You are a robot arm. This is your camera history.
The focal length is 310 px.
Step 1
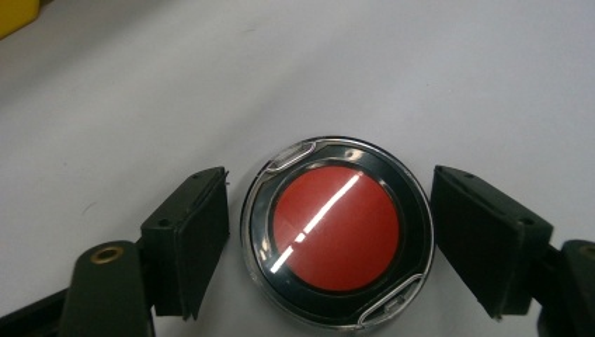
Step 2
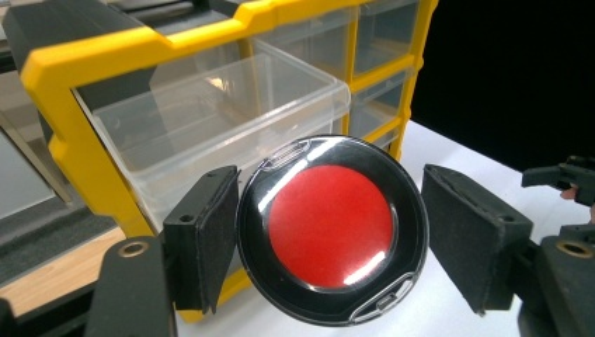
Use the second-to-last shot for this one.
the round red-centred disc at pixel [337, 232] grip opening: 1.6 inches.
